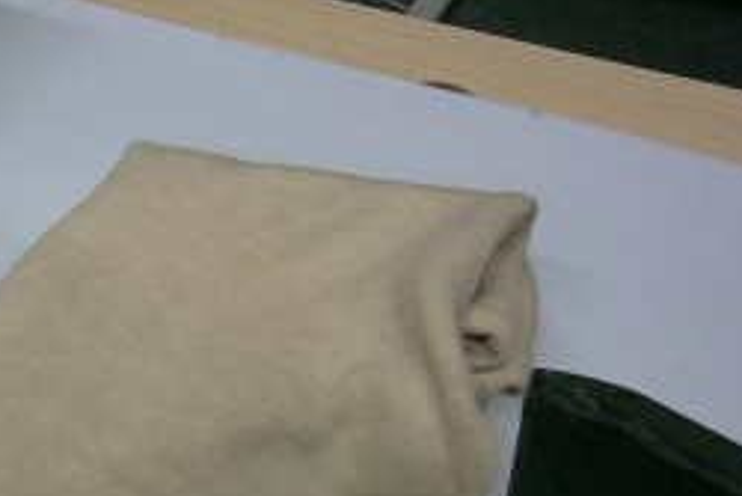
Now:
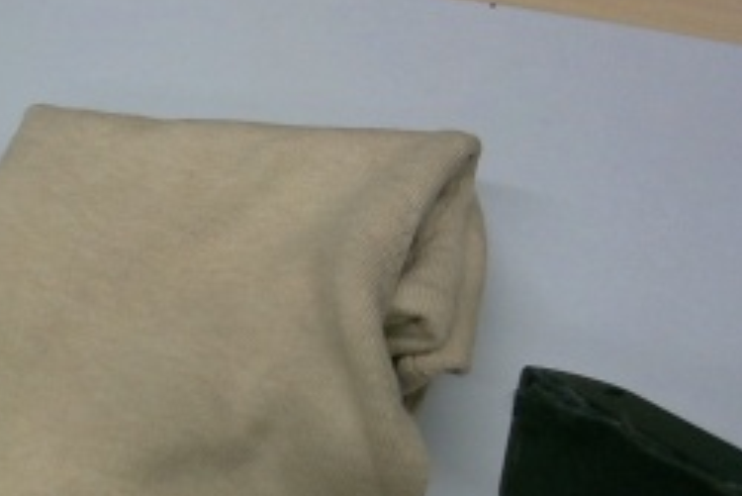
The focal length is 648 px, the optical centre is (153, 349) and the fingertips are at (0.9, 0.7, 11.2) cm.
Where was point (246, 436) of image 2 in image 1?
[326, 424]
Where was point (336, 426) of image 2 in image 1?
[414, 416]
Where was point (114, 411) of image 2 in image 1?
[205, 393]
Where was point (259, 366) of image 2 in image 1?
[341, 365]
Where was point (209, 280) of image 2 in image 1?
[293, 295]
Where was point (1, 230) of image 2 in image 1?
[105, 234]
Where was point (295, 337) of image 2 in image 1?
[374, 343]
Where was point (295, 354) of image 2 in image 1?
[374, 357]
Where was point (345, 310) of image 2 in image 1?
[428, 316]
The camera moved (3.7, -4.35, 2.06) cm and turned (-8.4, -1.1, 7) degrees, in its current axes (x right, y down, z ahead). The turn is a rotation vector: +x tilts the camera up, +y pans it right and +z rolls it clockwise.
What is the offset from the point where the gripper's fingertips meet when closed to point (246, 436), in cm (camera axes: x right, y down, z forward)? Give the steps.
Match in image 1: (326, 424)
Lens distortion: small
Corrected for the turn = (326, 424) rotated by (8.4, 1.1, -7) degrees = (341, 307)
Parallax in y = 307 - 436 = -129 px
Pixels from centre = 307 - 349 = -42 px
Depth = (focal length · move down - pixels from centre · move ahead) / parallax = (648 · (-4.35) - (-42) · 2.06) / (-129) = (-2818.8 - (-86.52)) / (-129) = -2732.28 / (-129) = 21.2 cm
Right of the camera = (x - centre x) · depth / focal length = (246 - 153) · 21.2 / 648 = 3.0 cm
Down from the camera = (y - centre y) · depth / focal length = (436 - 349) · 21.2 / 648 = 2.8 cm
Offset = (right, down, depth) - fingertips = (3.0, 2.8, 21.2) - (0.9, 0.7, 11.2) = (2.1, 2.1, 10.0) cm
Is that point where the fingertips would close? no
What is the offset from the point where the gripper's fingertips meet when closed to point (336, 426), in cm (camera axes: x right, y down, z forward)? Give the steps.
Match in image 1: (414, 416)
Lens distortion: small
Corrected for the turn = (414, 416) rotated by (8.4, 1.1, -7) degrees = (429, 288)
Parallax in y = 288 - 426 = -138 px
Pixels from centre = 288 - 349 = -61 px
Depth = (focal length · move down - pixels from centre · move ahead) / parallax = (648 · (-4.35) - (-61) · 2.06) / (-138) = (-2818.8 - (-125.66)) / (-138) = -2693.14 / (-138) = 19.5 cm
Right of the camera = (x - centre x) · depth / focal length = (336 - 153) · 19.5 / 648 = 5.5 cm
Down from the camera = (y - centre y) · depth / focal length = (426 - 349) · 19.5 / 648 = 2.3 cm
Offset = (right, down, depth) - fingertips = (5.5, 2.3, 19.5) - (0.9, 0.7, 11.2) = (4.6, 1.6, 8.3) cm
Is that point where the fingertips would close? no
